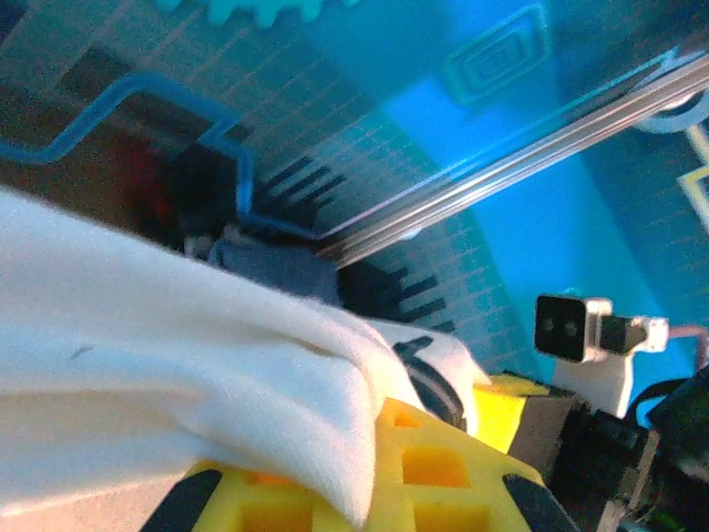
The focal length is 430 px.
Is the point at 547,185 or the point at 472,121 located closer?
the point at 472,121

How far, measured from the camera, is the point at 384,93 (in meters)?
0.469

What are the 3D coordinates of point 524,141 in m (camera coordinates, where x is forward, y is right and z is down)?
(0.690, 0.274, -0.200)

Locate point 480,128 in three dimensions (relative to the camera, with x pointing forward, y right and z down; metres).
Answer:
(0.607, 0.177, -0.194)

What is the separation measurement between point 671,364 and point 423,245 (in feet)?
1.356

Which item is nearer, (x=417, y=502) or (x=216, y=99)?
(x=417, y=502)

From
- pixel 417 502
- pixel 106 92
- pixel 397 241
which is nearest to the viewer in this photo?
pixel 417 502

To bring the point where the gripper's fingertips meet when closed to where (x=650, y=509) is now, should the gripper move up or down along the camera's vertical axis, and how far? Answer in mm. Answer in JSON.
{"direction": "down", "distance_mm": 115}

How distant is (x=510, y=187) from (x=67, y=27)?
2.106ft

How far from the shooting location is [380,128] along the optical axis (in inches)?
20.83

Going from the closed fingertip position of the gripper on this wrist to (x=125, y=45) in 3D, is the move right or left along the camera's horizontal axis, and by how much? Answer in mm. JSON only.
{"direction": "left", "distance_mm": 170}

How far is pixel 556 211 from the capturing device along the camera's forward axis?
69.7 centimetres

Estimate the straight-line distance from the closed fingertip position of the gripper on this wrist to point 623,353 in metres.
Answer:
0.226

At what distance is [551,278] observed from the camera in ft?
2.272

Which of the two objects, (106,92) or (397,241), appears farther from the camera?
(397,241)

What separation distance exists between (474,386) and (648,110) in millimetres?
619

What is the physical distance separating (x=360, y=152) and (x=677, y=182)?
464mm

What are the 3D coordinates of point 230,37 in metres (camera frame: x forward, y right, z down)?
(0.339, -0.098, -0.181)

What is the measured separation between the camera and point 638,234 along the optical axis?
63.7cm

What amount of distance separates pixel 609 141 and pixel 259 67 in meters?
0.561

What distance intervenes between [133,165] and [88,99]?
0.331ft

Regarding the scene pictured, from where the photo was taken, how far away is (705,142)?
60.6cm

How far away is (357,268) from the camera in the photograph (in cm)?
86.8

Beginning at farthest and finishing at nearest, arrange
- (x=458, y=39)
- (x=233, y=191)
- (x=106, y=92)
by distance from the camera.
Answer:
(x=233, y=191) > (x=458, y=39) > (x=106, y=92)

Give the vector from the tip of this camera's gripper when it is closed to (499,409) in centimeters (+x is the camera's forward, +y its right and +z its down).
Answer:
(13.1, 7.4, 4.1)

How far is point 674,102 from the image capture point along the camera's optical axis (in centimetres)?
62.3

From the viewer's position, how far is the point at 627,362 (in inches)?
10.20
